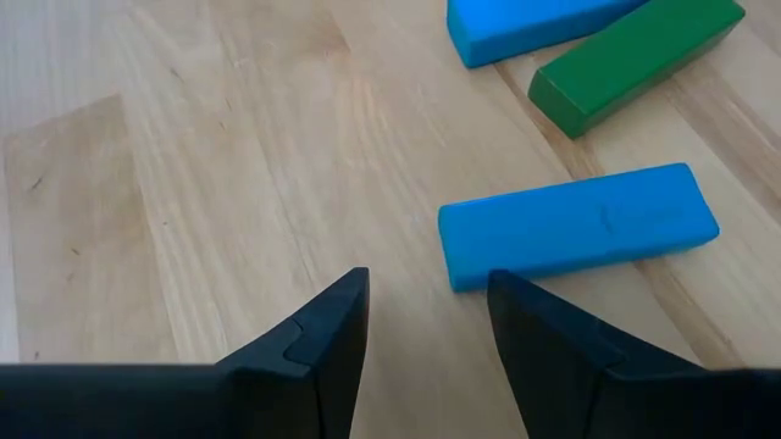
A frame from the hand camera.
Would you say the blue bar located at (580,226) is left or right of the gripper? That's right.
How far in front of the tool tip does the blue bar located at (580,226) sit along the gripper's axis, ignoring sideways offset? Close to 1.0 cm.
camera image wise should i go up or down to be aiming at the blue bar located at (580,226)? Should be up.
